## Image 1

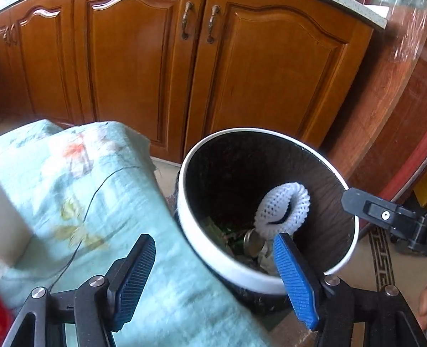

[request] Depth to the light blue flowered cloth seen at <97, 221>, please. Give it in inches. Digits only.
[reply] 7.7
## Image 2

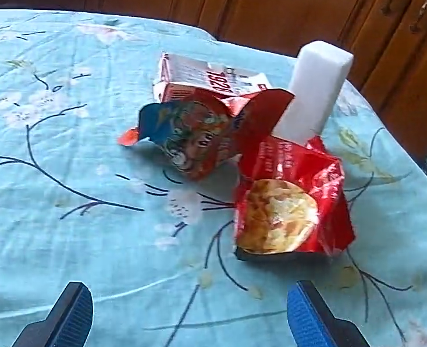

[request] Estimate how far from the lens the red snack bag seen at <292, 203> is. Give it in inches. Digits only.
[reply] 7.8
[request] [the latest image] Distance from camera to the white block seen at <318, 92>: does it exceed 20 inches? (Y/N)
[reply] N
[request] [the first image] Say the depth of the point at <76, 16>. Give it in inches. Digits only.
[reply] 20.0
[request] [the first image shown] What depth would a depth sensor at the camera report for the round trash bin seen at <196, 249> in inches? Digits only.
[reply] 7.4
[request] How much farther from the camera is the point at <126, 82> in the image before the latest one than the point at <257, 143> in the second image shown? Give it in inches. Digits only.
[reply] 18.3
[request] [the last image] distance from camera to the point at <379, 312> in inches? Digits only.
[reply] 8.3
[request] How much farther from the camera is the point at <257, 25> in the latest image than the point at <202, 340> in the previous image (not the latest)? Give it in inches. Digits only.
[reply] 29.7
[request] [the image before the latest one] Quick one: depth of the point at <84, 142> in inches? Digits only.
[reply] 10.5
